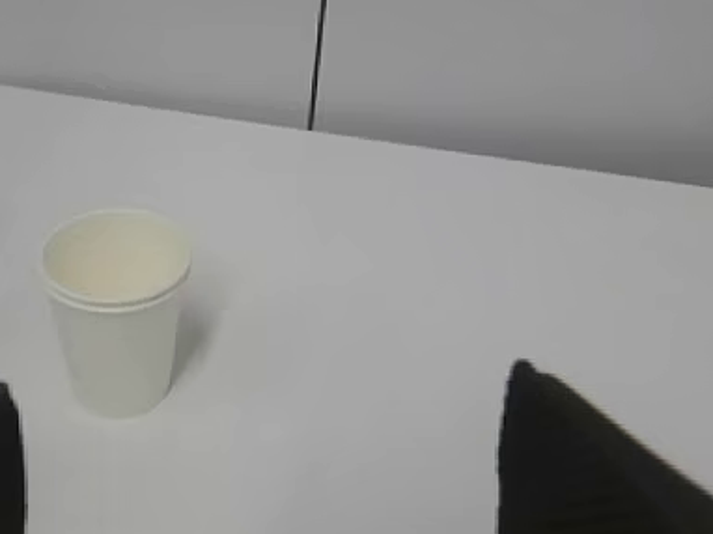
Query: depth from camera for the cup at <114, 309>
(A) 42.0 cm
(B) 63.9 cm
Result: A
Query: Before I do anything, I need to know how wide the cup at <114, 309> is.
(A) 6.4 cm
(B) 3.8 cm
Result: A
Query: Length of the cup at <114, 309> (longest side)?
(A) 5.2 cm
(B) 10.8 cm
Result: B
